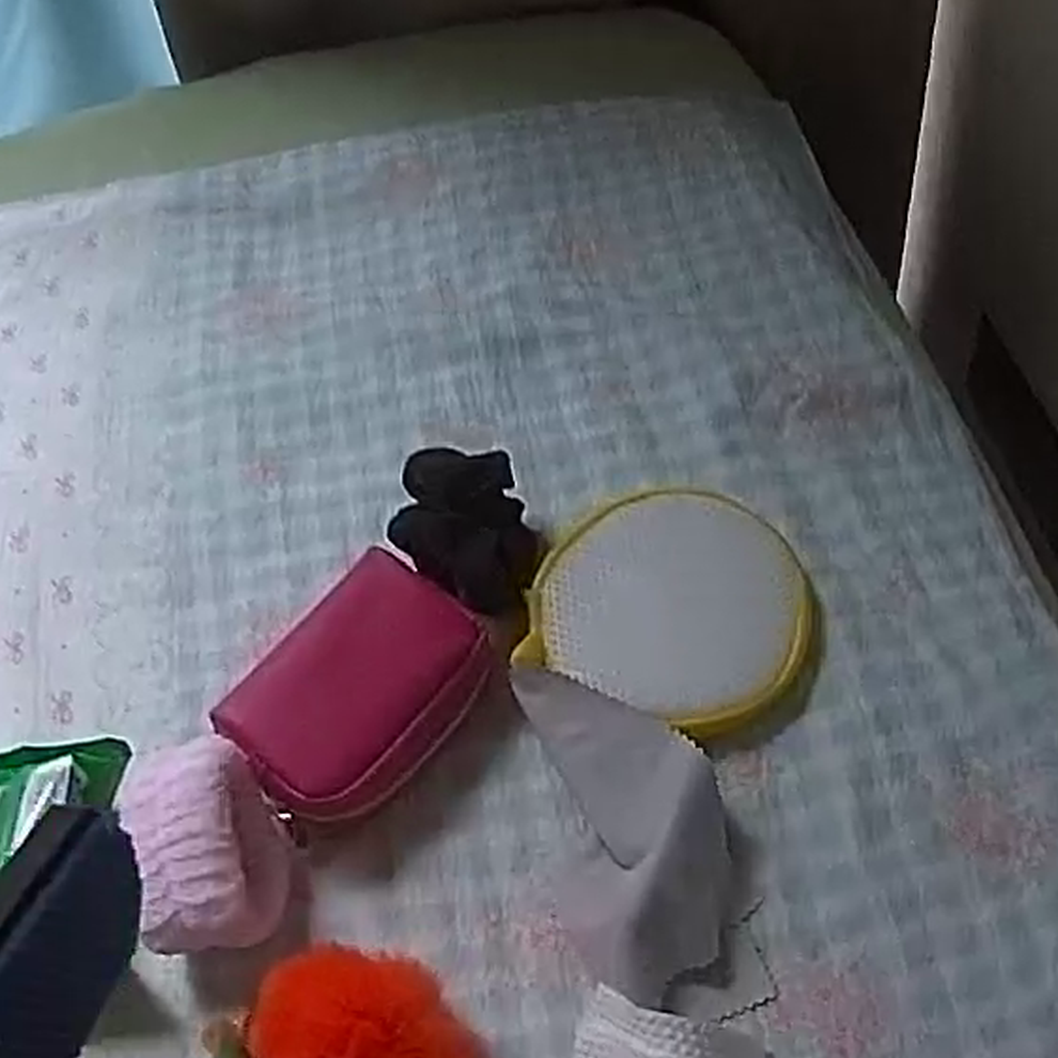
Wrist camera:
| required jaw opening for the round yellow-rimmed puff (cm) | 11.4 |
